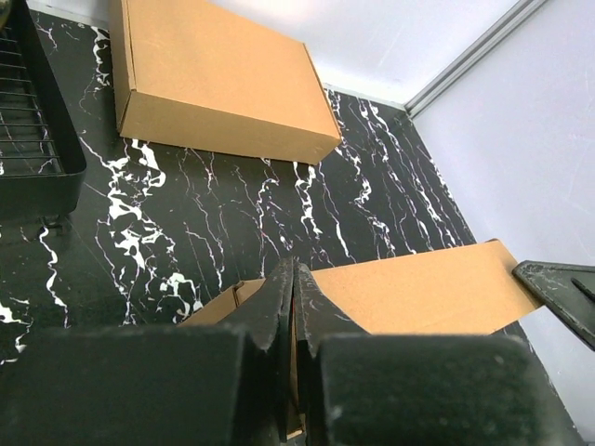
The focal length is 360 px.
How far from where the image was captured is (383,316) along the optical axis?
17.9cm

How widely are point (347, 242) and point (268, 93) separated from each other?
211mm

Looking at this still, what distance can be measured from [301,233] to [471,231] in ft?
1.563

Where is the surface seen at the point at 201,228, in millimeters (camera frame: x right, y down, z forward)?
(-98, 2, 365)

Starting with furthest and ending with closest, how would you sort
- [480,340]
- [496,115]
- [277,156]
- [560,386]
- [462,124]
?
[462,124] > [496,115] > [560,386] > [277,156] > [480,340]

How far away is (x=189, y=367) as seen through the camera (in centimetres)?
3.8

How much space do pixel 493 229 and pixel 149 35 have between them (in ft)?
2.227

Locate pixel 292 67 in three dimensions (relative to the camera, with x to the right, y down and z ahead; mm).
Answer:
(-9, -216, 489)

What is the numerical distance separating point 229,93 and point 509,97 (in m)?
0.574

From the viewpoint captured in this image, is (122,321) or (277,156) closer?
(122,321)

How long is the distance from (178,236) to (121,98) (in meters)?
0.147

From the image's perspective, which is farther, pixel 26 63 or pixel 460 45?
pixel 460 45

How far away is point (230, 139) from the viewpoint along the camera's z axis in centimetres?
41.3

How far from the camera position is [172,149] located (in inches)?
15.39

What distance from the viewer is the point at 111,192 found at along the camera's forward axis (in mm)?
329

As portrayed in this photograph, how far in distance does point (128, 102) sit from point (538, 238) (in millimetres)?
697

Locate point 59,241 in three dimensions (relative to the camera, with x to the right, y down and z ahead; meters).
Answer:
(-0.191, 0.012, 0.287)

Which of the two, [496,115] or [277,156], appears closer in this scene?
[277,156]

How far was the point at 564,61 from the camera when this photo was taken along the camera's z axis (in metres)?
0.618

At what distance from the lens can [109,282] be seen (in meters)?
0.293

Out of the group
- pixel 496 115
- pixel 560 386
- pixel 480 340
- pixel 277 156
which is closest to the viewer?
pixel 480 340

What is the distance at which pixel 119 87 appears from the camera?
0.357m

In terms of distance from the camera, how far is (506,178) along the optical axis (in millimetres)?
700
